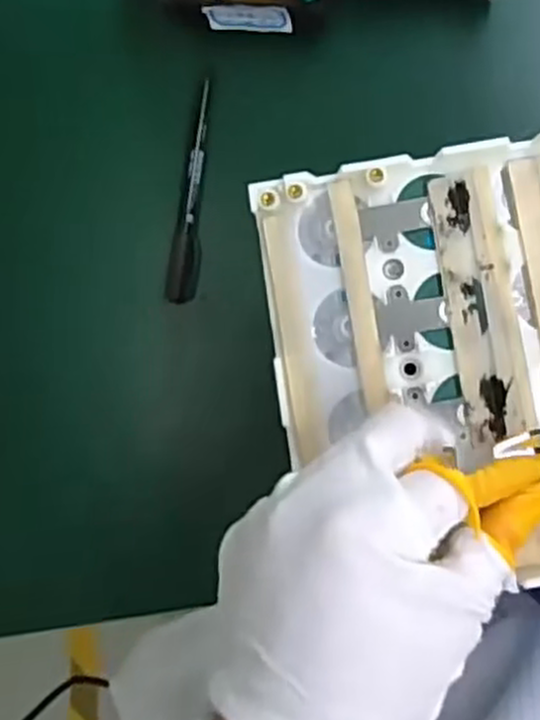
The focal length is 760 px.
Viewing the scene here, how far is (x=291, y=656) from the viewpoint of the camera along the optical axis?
0.253 m

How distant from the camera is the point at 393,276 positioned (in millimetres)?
318

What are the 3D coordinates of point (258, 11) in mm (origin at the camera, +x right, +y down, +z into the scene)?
(-7, -215, 447)

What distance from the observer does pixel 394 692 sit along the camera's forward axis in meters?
0.257

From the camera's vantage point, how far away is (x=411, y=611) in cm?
25.5

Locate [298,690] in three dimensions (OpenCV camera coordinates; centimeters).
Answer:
(1.2, 9.6, 25.1)

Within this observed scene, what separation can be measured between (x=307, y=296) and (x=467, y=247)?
0.070 meters

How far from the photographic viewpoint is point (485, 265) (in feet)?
1.007

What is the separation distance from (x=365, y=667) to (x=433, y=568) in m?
0.035

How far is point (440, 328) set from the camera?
315 mm

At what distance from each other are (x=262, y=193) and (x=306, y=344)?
0.066 meters

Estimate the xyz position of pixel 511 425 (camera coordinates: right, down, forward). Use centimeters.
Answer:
(9.9, 2.5, 30.4)

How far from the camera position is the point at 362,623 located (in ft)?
0.809

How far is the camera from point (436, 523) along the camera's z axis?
257mm

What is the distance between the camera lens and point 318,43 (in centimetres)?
48.0
